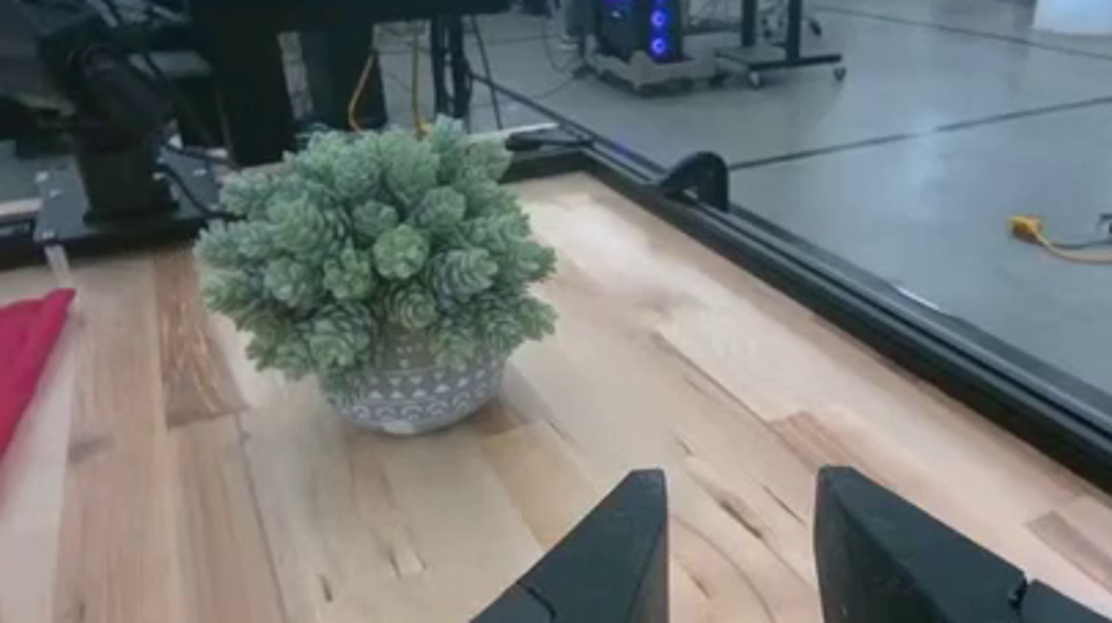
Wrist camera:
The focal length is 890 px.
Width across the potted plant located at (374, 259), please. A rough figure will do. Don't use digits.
one hundred thirty-three millimetres
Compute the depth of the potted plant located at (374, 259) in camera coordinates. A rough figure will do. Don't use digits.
three hundred fifty-three millimetres
